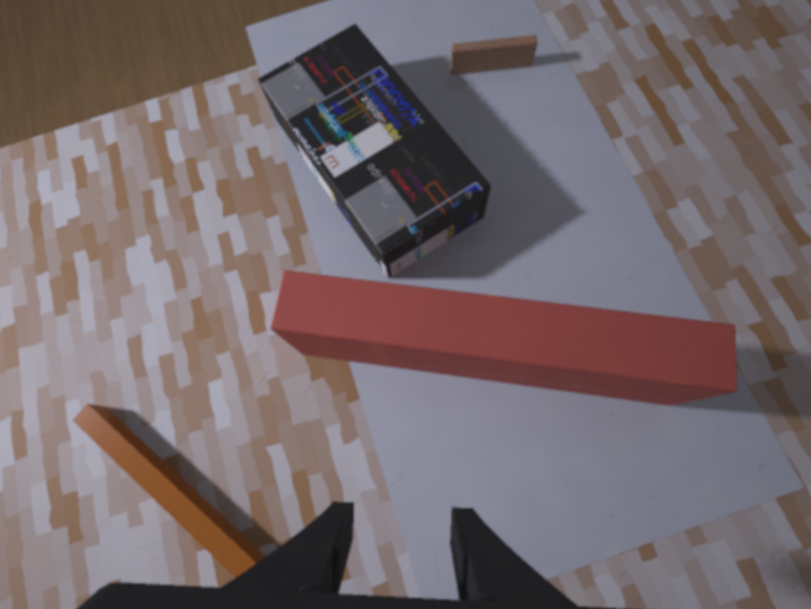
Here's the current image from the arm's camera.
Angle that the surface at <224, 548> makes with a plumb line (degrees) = 90
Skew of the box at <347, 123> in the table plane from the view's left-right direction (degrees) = 57
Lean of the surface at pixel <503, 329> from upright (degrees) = 90
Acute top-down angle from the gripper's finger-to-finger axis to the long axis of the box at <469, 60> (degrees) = 6
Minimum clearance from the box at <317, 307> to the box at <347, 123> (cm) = 2.4
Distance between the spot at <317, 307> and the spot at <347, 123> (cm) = 12.4
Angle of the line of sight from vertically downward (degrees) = 20
